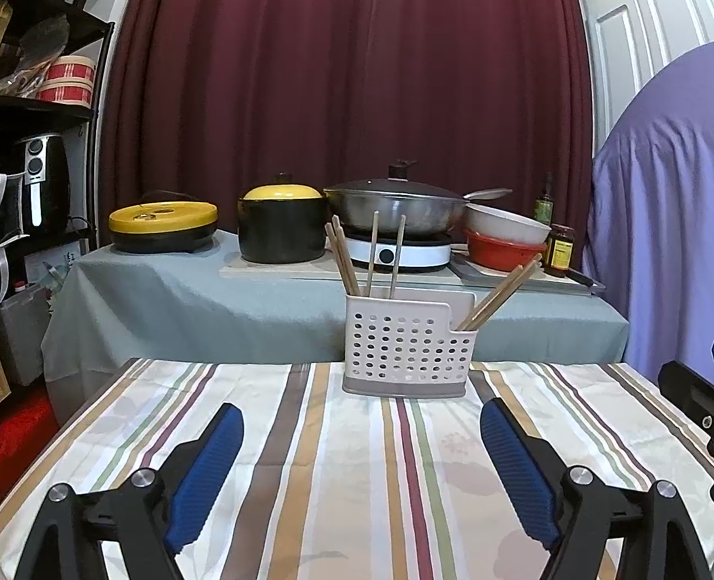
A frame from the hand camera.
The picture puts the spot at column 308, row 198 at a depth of 721 mm.
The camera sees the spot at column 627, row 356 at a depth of 639 mm.
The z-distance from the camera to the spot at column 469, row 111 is 988 mm.
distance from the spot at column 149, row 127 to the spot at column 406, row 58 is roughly 916 mm
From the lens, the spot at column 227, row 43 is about 887 mm away.
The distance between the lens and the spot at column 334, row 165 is 1094 mm.
